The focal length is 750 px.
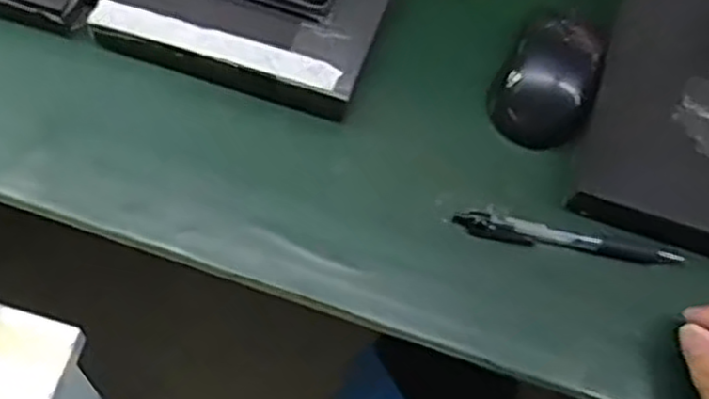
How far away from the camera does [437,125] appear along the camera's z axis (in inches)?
20.67

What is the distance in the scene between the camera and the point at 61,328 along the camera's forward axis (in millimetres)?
544

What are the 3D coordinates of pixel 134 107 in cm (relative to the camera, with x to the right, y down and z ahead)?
(-14.6, -6.0, 48.9)

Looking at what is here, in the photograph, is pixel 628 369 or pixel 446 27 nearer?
pixel 628 369

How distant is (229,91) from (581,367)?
11.10 inches

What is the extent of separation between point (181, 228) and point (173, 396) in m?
0.66

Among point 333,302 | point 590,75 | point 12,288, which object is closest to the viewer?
point 333,302

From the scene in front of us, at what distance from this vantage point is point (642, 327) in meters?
0.48

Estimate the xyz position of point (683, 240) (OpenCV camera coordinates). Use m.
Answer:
(0.200, 0.027, 0.494)

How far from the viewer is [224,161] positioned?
0.48m

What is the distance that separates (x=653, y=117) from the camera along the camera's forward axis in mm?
526

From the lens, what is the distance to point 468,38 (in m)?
0.57

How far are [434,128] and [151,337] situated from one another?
0.67m

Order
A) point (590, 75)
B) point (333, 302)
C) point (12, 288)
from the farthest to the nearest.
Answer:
point (12, 288) > point (590, 75) > point (333, 302)

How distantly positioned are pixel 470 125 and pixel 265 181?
0.15m

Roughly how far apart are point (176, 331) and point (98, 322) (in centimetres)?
11.4

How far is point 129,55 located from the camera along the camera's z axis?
50.6cm

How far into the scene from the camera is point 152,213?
0.47 metres

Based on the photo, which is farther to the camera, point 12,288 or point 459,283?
point 12,288

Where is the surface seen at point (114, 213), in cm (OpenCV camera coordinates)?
(-15.3, 0.9, 46.4)

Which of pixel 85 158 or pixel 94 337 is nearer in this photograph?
pixel 85 158

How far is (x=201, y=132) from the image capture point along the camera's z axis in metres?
0.49

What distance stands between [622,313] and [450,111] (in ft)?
0.56
